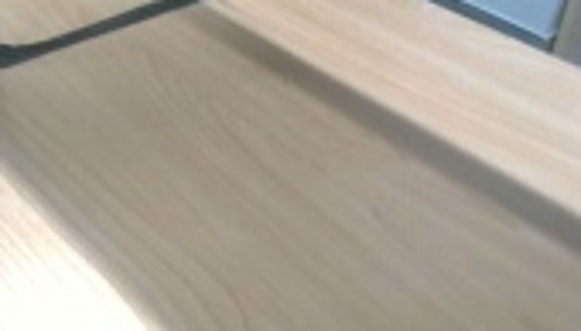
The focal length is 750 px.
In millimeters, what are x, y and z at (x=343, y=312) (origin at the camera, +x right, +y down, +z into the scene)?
(29, 84, 442)

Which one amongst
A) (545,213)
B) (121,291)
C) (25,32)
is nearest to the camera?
(121,291)

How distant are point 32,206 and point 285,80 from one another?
0.815ft

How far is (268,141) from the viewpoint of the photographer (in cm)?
56.2

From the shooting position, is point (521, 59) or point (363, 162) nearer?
point (363, 162)

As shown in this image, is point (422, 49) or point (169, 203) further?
point (422, 49)

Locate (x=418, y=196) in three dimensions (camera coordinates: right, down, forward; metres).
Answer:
(0.087, 0.020, 0.531)

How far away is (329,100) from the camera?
0.616m

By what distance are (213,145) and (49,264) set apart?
0.526 feet

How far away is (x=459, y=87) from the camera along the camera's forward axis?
0.652 metres

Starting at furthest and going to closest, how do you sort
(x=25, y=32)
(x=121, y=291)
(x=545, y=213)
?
(x=25, y=32) → (x=545, y=213) → (x=121, y=291)

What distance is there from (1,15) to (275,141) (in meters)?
0.313

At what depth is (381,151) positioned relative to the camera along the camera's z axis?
0.567 meters

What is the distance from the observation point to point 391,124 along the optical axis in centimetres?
59.8

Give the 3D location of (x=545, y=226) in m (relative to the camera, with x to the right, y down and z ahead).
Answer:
(0.167, 0.039, 0.520)

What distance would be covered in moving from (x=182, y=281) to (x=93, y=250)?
2.35 inches

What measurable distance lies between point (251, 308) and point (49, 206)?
6.01 inches

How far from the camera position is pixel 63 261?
1.459 feet

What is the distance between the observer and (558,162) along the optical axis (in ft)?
1.902

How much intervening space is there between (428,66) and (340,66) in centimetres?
8.1

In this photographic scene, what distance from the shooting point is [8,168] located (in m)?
0.506

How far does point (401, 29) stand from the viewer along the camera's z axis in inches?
28.83

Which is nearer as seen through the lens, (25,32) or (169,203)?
(169,203)
